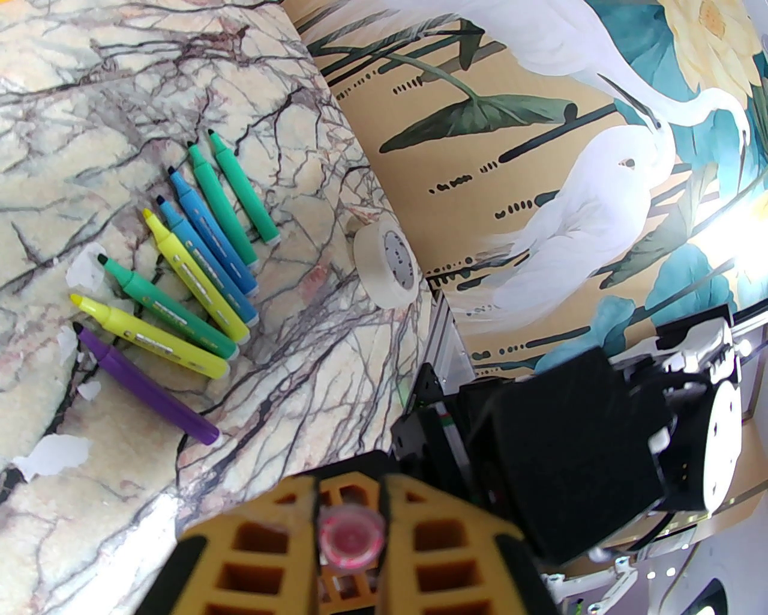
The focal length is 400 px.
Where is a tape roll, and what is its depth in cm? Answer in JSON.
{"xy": [385, 261], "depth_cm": 48.8}
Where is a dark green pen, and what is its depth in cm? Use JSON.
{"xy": [238, 180], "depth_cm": 33.3}
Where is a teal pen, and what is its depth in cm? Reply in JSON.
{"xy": [206, 178], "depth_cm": 30.1}
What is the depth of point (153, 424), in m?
0.217
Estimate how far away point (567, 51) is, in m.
0.487
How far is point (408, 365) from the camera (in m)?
0.550
